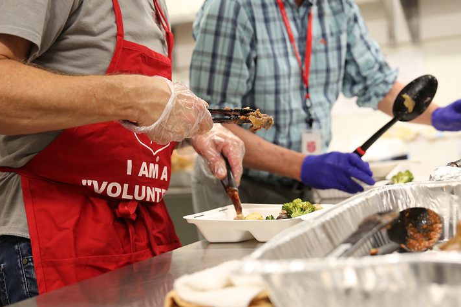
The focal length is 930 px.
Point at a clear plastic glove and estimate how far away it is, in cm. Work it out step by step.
Location: (178, 117)
Endpoints: (136, 132), (205, 102)
Span in the image = sqrt((205 - 136)**2 + (132 - 102)**2) = 75 px
Physical span ~ 12.5 cm
Distance from the camera = focal length * physical span / span in the image = 930 * 12.5 / 75 = 155.0 cm
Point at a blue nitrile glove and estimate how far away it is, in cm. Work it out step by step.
Location: (335, 172)
Endpoints: (301, 169), (372, 174)
Span in the image = sqrt((372 - 301)**2 + (174 - 169)**2) = 71 px
Physical span ~ 16.2 cm
Distance from the camera = focal length * physical span / span in the image = 930 * 16.2 / 71 = 212.2 cm
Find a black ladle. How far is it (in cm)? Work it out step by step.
Location: (394, 232)
Endpoints: (328, 255), (441, 222)
Span in the image = sqrt((441 - 328)**2 + (255 - 222)**2) = 118 px
Physical span ~ 16.3 cm
Distance from the camera = focal length * physical span / span in the image = 930 * 16.3 / 118 = 128.5 cm
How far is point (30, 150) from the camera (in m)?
1.552
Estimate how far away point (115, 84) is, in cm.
143.0
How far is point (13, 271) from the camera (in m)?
1.560
